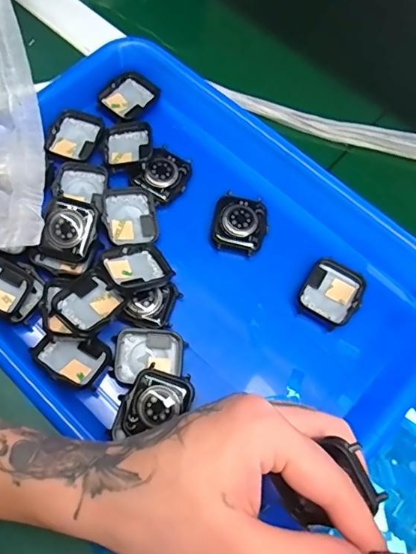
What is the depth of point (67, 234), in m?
0.31
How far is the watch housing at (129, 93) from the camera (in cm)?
37.1
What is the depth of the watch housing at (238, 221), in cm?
33.2
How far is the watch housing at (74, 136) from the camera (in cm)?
35.4
